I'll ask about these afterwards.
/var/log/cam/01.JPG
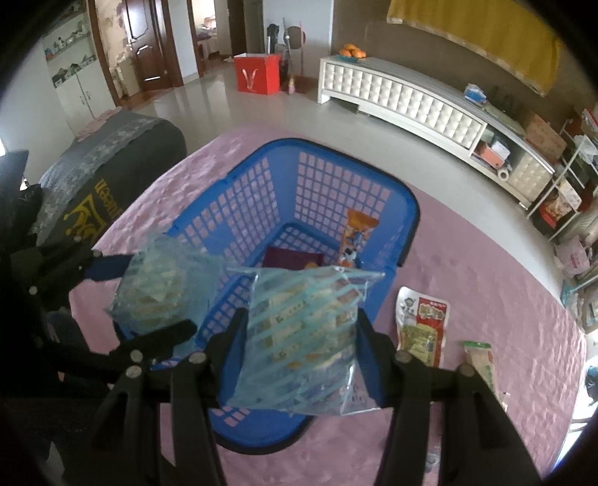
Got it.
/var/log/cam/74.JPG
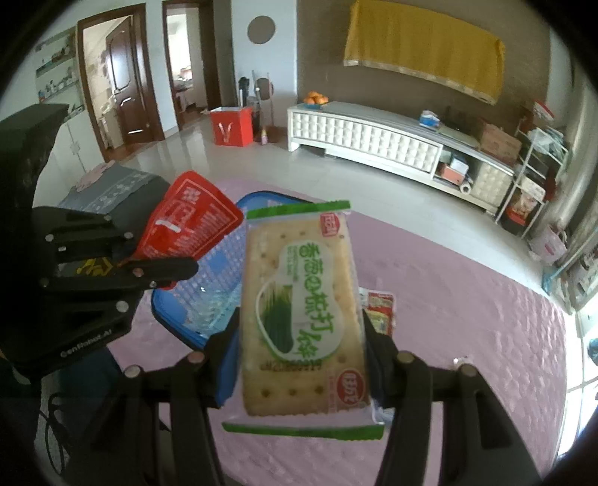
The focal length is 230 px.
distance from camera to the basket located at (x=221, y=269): 35.5 cm
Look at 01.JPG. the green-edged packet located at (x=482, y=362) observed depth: 21.6 cm
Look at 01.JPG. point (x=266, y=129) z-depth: 46.6 cm
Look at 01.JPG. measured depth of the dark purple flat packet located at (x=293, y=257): 29.4 cm
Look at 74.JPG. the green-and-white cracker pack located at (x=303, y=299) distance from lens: 9.6 cm
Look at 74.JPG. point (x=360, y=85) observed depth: 137.0 cm
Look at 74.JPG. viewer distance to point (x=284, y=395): 7.3 cm
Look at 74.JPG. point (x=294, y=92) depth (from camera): 163.6 cm
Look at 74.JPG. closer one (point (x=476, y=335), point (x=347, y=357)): Point (x=347, y=357)
